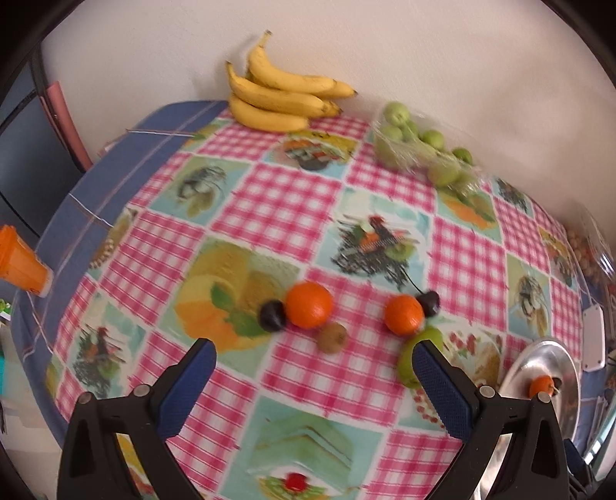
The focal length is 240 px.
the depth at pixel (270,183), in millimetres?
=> 276
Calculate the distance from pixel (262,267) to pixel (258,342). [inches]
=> 2.8
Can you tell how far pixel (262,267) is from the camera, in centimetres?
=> 22.6
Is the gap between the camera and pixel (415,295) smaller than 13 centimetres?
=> No
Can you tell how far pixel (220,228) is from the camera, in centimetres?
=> 24.5
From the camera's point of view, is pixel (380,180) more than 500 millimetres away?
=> No
